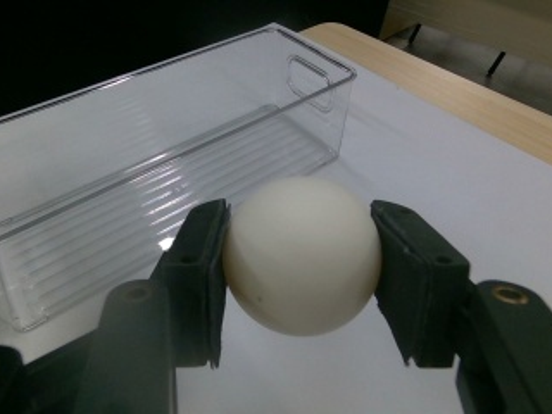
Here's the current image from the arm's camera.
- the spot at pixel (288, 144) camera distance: 25.8 centimetres
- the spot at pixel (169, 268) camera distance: 7.1 centimetres
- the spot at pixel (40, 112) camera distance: 22.9 centimetres
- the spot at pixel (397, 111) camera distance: 34.5 centimetres
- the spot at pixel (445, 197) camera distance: 27.4 centimetres
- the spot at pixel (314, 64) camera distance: 28.4 centimetres
